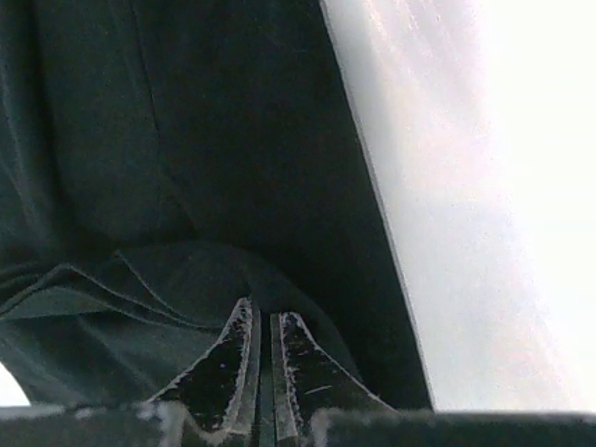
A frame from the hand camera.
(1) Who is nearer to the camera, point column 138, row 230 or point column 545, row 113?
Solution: point column 545, row 113
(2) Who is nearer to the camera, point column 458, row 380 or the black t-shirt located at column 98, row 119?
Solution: point column 458, row 380
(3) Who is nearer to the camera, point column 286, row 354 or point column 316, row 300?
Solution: point column 286, row 354
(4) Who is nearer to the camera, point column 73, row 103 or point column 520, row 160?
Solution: point column 520, row 160
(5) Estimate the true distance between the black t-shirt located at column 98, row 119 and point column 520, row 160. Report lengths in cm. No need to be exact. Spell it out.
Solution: fifteen centimetres
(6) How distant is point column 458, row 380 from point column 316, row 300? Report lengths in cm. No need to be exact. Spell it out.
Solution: five centimetres
